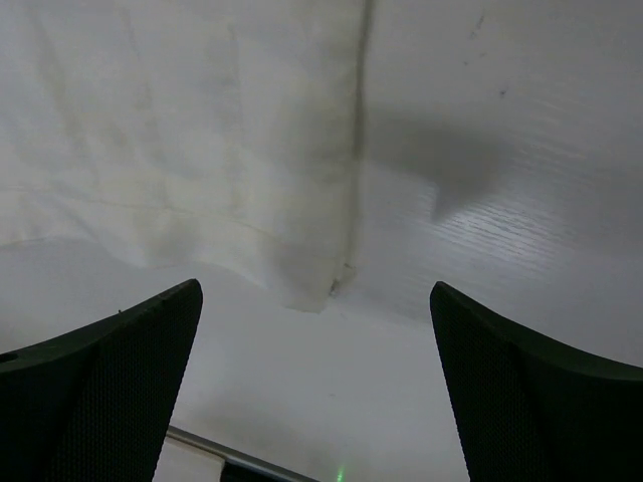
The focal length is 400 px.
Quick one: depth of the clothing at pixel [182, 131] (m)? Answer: About 0.171 m
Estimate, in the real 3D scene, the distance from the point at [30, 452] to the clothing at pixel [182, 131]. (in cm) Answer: About 13.4 cm
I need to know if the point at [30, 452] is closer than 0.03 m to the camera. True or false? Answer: False
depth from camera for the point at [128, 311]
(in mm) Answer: About 108 mm
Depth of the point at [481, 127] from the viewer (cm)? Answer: About 14.2 cm
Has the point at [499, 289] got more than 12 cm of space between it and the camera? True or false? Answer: True
